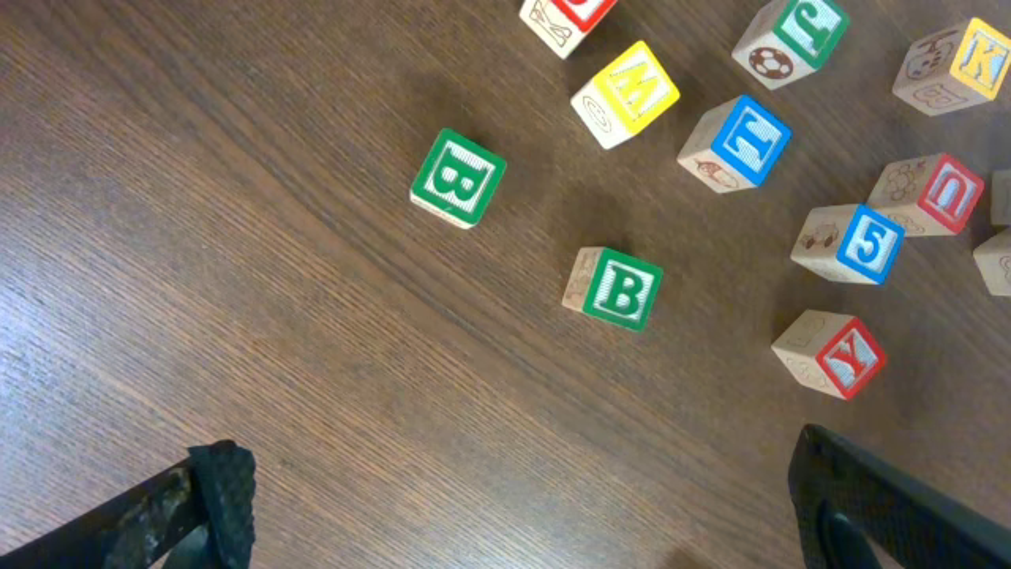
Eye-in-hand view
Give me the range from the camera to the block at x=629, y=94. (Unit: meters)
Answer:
Roughly 0.216m.
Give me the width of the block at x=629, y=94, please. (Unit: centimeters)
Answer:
Roughly 2.8cm.
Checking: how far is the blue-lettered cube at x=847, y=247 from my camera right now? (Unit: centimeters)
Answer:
Roughly 23.8cm.
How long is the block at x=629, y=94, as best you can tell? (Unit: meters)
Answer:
Roughly 0.040m.
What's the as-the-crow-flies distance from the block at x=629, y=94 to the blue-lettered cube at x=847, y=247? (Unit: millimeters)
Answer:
Roughly 127mm.
